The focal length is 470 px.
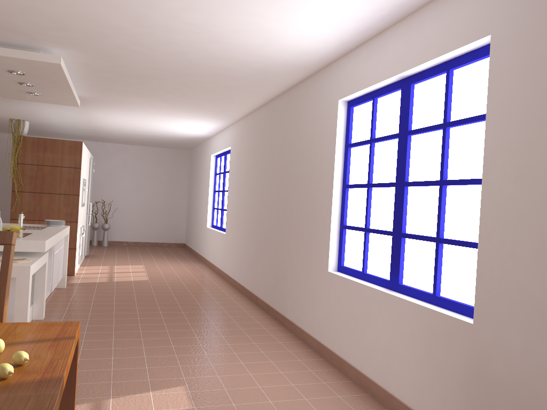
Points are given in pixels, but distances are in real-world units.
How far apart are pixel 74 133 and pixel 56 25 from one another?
709cm

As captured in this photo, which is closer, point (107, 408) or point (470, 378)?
point (470, 378)

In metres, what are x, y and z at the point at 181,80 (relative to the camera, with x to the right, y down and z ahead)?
(-0.98, -1.33, 5.03)

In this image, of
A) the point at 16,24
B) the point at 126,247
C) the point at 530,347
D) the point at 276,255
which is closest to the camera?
the point at 530,347

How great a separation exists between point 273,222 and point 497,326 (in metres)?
3.41

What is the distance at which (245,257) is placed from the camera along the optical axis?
645 cm

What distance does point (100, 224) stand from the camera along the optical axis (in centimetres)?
1157

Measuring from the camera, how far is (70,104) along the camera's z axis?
6.05 metres

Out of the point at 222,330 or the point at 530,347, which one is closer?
the point at 530,347

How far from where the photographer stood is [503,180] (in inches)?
86.9

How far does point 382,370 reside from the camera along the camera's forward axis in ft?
10.1

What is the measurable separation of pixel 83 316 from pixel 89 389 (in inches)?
74.7

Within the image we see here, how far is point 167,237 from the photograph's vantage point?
475 inches

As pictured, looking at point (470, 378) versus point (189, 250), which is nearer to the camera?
point (470, 378)

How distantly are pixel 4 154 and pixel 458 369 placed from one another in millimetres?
11250

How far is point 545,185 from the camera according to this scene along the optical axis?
199 centimetres

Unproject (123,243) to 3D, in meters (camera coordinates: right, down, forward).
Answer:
(-3.71, 0.96, 11.73)

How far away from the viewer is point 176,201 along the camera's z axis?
12.1 m

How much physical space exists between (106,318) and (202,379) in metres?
1.85

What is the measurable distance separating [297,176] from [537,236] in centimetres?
292

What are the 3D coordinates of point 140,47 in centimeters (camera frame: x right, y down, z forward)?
(-112, -133, 400)

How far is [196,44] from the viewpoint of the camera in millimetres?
3846

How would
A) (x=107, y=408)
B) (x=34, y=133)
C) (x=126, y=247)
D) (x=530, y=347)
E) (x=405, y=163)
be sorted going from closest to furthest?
(x=530, y=347), (x=107, y=408), (x=405, y=163), (x=34, y=133), (x=126, y=247)
